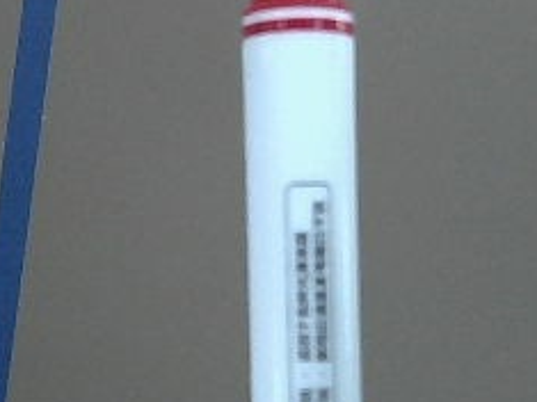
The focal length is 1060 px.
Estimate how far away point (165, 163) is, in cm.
32.5
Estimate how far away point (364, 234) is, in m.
0.331
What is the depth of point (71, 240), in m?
0.322
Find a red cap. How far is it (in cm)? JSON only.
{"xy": [289, 1], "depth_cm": 13.6}
